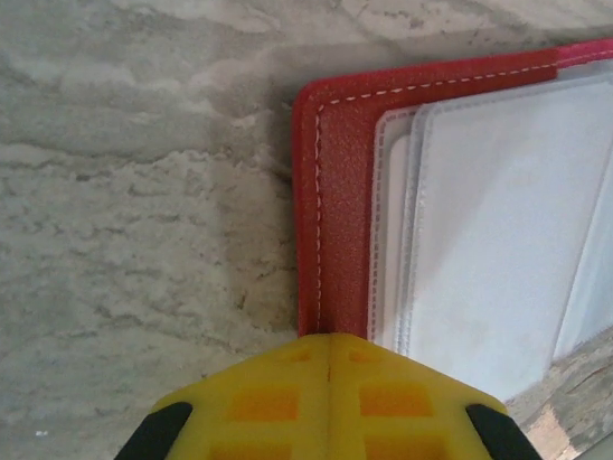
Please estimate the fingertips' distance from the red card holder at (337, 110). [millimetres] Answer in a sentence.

The gap between the jaw tips and the red card holder at (337, 110) is about 53 millimetres.

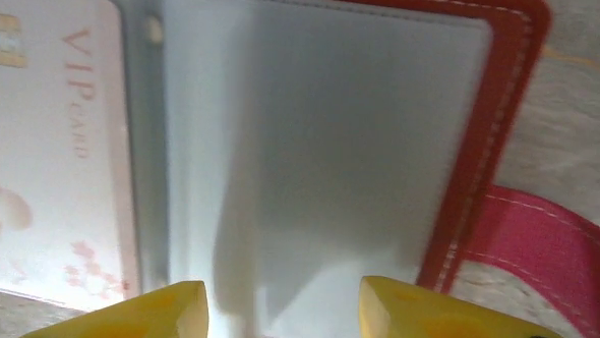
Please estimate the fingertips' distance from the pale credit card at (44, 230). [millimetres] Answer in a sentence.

The gap between the jaw tips and the pale credit card at (44, 230) is about 67 millimetres.

